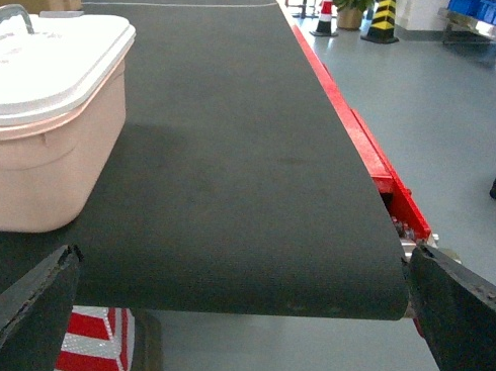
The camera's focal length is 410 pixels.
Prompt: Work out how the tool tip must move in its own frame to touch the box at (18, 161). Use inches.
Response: The hand-frame displacement from the fingertips to the box at (18, 161) is 6.9 in left, 4.2 in down and 9.1 in forward.

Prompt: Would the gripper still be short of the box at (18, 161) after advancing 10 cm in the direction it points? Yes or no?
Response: Yes.

